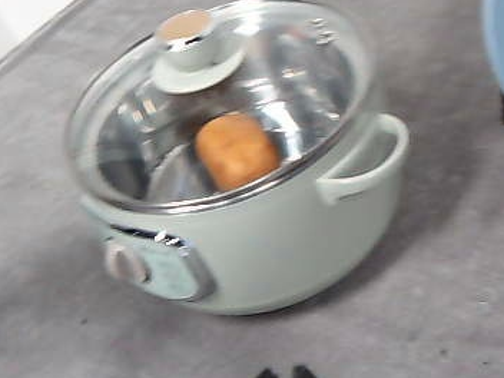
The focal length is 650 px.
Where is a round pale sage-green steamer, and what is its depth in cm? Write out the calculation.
Pixel: (242, 251)
Endpoints: (187, 10), (296, 303)
Size in the image = √((296 − 187)² + (303 − 10)²) = 313 px
Actual size ≈ 22.0 cm
Depth = focal length × actual size ÷ size in the image = 650 × 22.0 ÷ 313 = 45.7 cm
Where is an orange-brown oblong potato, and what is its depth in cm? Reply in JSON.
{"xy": [236, 152], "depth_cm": 49.3}
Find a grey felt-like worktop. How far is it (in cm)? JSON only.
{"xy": [500, 365], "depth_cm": 42.4}
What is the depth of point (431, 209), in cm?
53.1
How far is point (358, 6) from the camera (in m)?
0.767
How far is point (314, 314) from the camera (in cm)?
49.2
